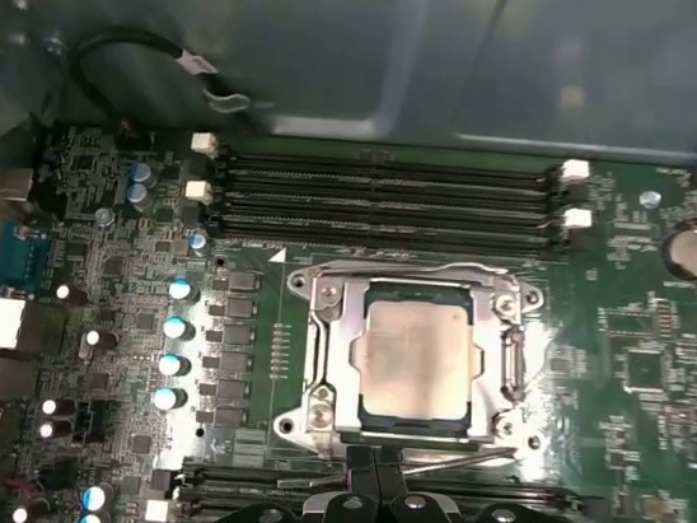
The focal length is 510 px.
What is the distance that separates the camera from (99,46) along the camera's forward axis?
0.529 feet

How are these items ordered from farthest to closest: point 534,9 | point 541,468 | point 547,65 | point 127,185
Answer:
1. point 127,185
2. point 541,468
3. point 547,65
4. point 534,9

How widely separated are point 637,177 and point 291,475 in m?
0.189

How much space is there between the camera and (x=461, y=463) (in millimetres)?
185

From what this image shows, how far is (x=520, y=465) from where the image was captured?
18.8 centimetres

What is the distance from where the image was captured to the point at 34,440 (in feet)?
0.597

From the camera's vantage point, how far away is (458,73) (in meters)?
0.173

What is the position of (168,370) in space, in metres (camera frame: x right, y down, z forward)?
(-0.066, 0.040, 0.183)

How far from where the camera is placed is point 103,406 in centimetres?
18.7

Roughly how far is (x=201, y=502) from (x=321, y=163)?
138 mm

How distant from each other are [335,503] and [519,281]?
0.126 metres

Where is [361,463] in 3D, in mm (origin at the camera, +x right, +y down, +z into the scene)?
(4, 56, 138)

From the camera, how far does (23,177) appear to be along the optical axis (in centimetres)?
18.1

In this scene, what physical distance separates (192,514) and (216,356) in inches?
2.19

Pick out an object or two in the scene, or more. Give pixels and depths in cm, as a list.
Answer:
- cpu cover (322, 345): 19.1 cm
- silvery cpu (414, 355): 18.8 cm
- coin battery (692, 251): 20.6 cm

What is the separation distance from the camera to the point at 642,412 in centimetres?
19.5

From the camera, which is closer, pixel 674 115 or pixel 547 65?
pixel 547 65

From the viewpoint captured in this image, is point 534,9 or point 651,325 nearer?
point 534,9
